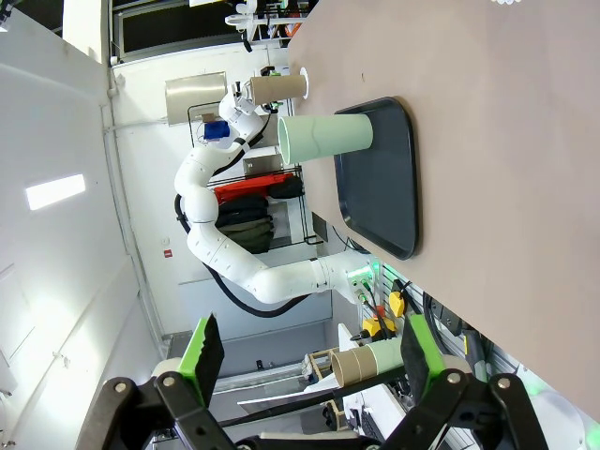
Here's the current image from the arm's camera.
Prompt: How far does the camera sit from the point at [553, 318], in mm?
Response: 259mm

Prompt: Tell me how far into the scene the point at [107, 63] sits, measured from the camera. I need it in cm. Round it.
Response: 337cm

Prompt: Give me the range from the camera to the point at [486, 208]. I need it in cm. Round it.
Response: 34cm

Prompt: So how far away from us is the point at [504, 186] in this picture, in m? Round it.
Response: 0.30m

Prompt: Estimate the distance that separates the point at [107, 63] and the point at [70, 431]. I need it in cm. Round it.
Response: 401cm

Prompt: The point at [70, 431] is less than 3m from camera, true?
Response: Yes

